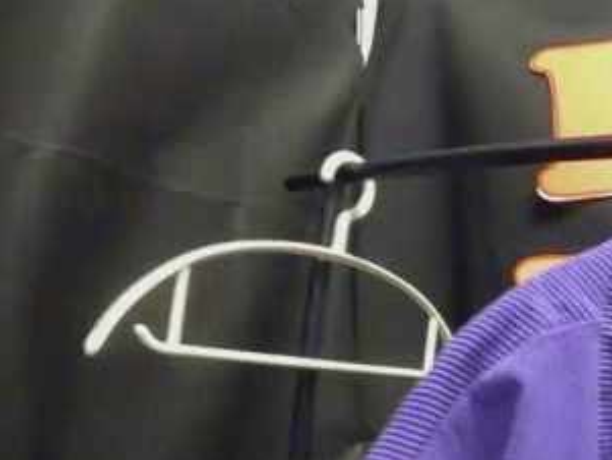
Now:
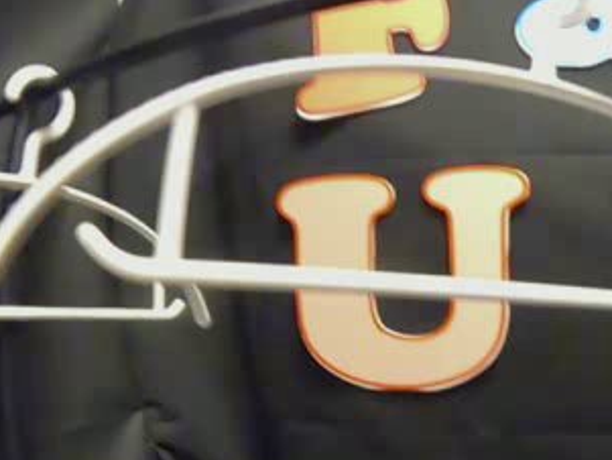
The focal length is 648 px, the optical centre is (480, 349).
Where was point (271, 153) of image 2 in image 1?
[509, 225]
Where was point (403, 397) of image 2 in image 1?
out of view
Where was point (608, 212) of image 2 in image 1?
out of view
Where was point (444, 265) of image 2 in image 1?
out of view
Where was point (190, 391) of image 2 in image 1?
hidden
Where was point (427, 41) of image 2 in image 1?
out of view
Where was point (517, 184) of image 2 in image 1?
out of view
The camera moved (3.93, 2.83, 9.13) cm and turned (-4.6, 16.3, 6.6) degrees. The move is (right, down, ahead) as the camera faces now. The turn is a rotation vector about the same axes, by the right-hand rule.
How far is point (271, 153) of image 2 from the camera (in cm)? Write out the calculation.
In image 1: (509, 225)
Lens distortion: too large to triangulate
Estimated depth ~ 79.9 cm
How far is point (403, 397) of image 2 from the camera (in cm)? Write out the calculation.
In image 1: out of view, so can't triangulate
Estimated depth ~ 79.7 cm
